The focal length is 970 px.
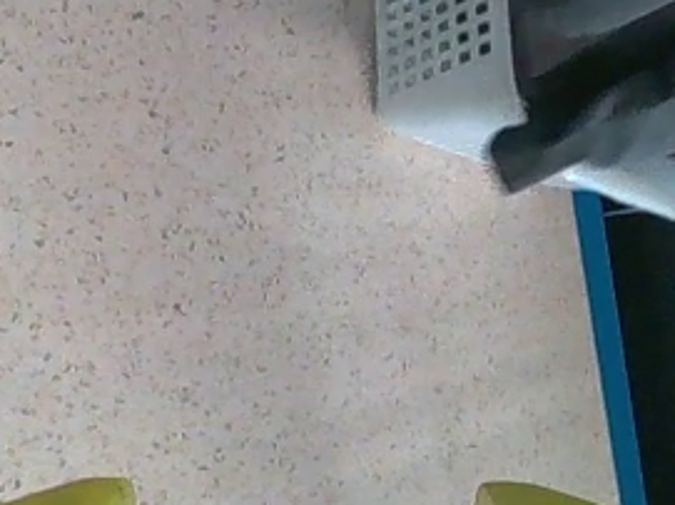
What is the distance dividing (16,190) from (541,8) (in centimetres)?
23.7

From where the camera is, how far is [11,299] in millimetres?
352

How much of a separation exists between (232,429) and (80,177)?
0.426 feet

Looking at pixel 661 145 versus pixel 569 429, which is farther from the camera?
pixel 569 429

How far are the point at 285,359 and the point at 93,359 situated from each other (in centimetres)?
10.9

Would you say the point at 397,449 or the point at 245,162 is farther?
the point at 397,449

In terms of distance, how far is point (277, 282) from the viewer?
463 millimetres

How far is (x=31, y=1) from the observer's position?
14.64 inches

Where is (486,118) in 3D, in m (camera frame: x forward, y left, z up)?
(0.468, -0.072, 0.065)

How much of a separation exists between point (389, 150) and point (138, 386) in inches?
8.67

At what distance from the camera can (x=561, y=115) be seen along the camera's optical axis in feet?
1.390

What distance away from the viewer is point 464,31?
1.552ft

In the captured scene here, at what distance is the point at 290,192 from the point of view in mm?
477

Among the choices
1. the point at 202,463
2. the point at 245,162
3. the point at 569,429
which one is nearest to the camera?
the point at 202,463

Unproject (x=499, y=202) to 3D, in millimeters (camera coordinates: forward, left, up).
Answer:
(633, -104, 33)

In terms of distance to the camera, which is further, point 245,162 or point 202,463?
point 245,162

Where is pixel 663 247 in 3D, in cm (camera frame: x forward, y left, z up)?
(74.5, -24.5, 0.5)

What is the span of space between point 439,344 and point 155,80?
23.5cm

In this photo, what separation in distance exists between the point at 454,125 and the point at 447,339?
0.134m

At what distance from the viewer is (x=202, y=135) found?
43.6 cm

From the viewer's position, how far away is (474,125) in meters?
0.482

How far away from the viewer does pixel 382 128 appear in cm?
54.4

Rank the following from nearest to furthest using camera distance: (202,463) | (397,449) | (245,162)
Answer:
(202,463), (245,162), (397,449)
